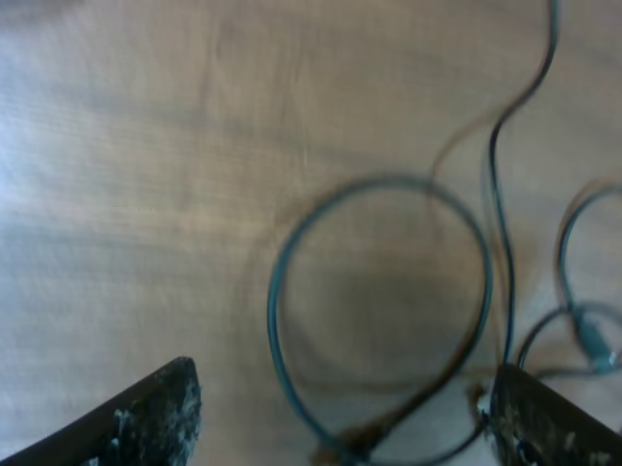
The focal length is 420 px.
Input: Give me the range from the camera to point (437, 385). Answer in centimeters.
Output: Point (437, 385) sits about 23.8 cm away.
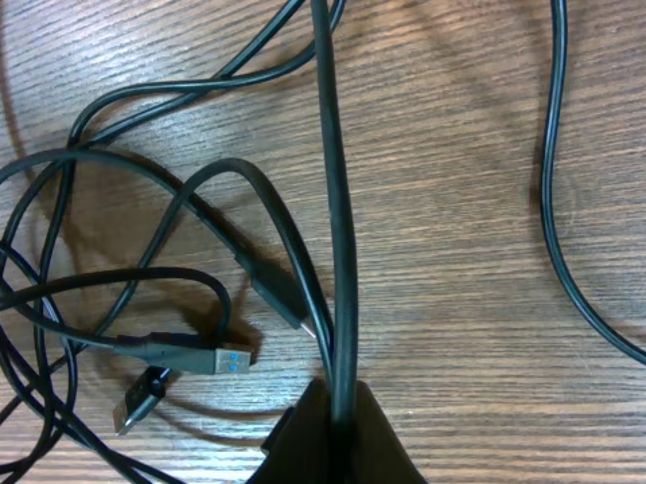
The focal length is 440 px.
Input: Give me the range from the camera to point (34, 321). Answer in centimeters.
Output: Point (34, 321) sits about 16.0 cm away.
